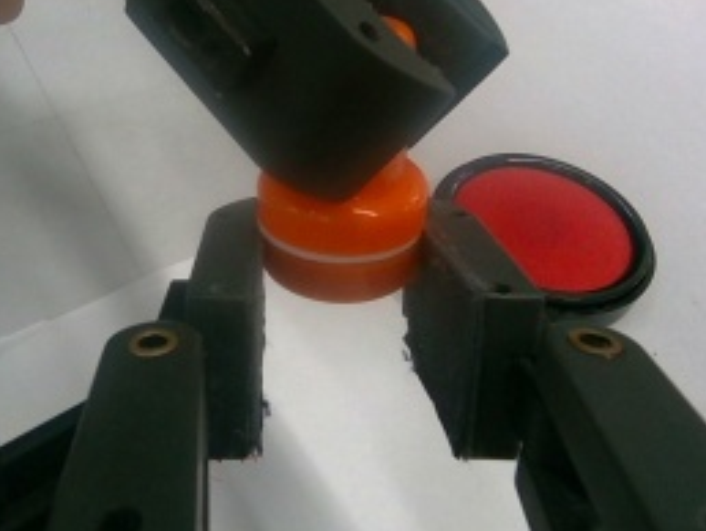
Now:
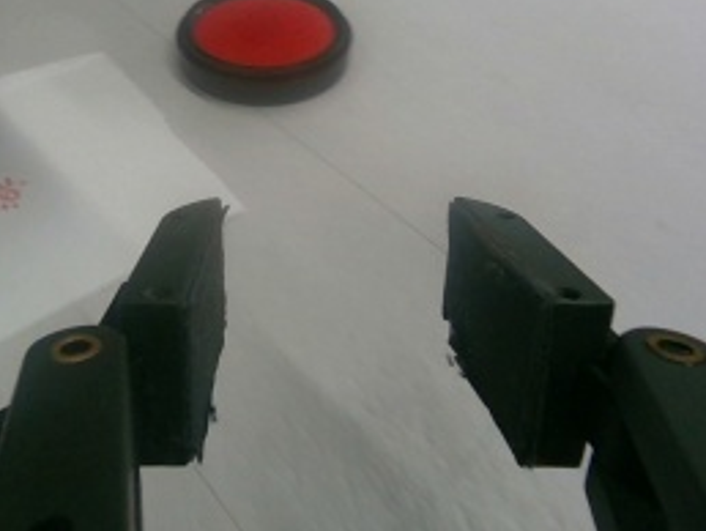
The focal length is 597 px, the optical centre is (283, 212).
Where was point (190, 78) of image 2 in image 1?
hidden
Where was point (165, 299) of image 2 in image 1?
on the gripper
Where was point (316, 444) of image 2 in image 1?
out of view
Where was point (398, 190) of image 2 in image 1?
out of view
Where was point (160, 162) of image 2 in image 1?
[424, 413]
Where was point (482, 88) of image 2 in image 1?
out of view
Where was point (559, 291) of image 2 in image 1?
on the gripper
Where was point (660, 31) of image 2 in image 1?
out of view
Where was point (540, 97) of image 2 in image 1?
out of view
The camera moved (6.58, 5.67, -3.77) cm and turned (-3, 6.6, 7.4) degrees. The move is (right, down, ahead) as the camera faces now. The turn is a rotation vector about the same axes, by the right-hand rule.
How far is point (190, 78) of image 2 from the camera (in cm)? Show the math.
In image 1: hidden, so can't triangulate
Depth by eye: about 23.1 cm
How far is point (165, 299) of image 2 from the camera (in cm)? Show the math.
In image 1: it moves with the camera, so can't triangulate
Depth by eye: about 7.3 cm
